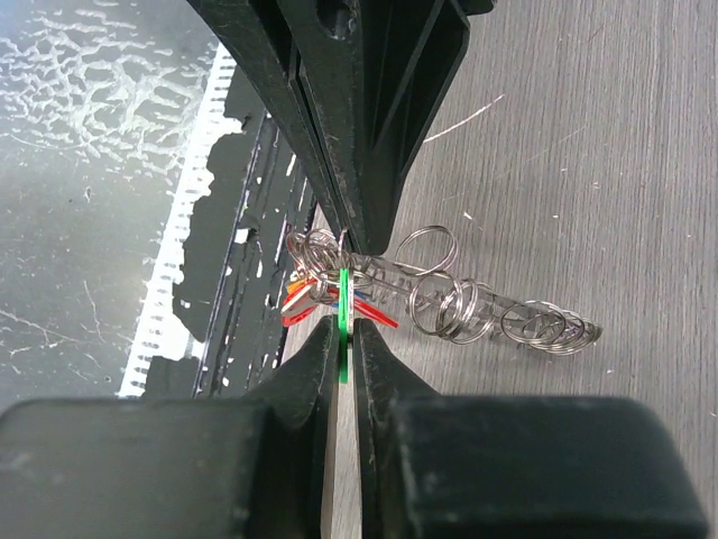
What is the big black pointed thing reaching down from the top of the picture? It looks like a finger of a robot gripper.
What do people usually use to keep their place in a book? A bookmark.
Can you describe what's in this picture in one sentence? Black gripper fingers are around a thin green item next to a bunch of wire rings and small colourful pieces on a grey, streaked surface.
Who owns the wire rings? Can't tell from the photo.
